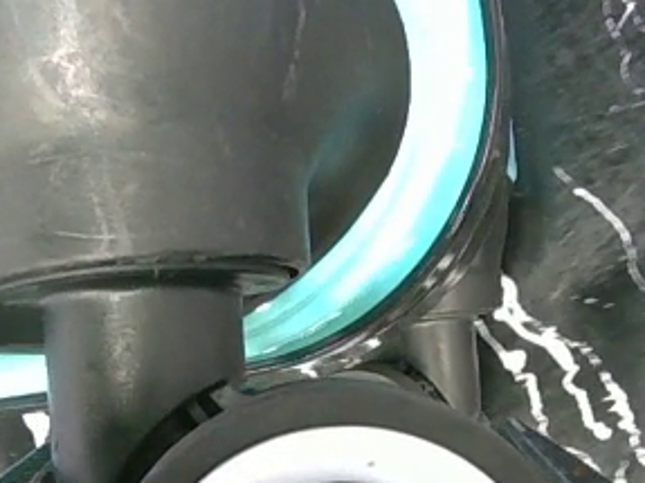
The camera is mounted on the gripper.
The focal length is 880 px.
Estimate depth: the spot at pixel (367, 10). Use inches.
4.3 inches

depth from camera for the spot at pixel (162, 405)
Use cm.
10.8 centimeters

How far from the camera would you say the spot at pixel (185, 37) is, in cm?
9.9 centimeters

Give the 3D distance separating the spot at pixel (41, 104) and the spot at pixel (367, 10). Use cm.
4.0 centimeters

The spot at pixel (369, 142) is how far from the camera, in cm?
11.9 centimeters

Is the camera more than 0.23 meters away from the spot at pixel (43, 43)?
No

